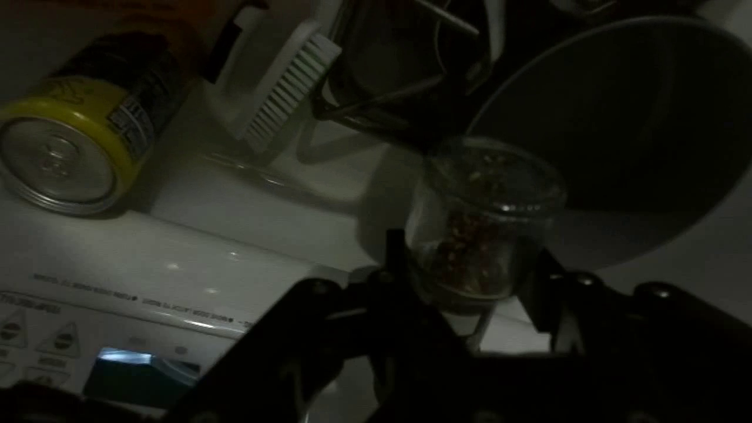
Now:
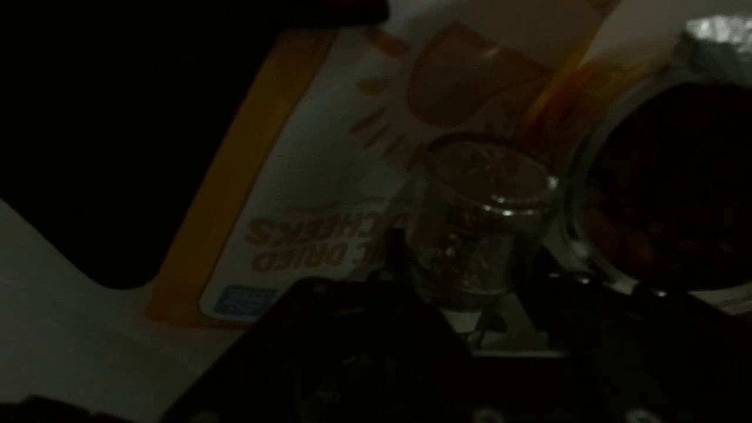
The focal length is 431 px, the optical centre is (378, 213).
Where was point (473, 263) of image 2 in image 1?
moved
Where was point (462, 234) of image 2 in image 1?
moved
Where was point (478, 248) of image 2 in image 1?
moved
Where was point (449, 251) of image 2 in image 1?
moved
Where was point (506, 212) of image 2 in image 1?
moved
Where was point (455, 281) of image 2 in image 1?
moved
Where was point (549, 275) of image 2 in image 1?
on the gripper
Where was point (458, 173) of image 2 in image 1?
moved
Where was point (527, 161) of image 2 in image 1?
moved
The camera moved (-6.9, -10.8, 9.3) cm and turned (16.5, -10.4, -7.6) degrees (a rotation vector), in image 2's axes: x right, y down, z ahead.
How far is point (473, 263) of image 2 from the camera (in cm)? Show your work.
Match in image 1: it moved, so can't triangulate
Depth by eye ≈ 14.0 cm
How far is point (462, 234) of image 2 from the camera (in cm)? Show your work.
Match in image 1: it moved, so can't triangulate
Depth by eye ≈ 13.5 cm
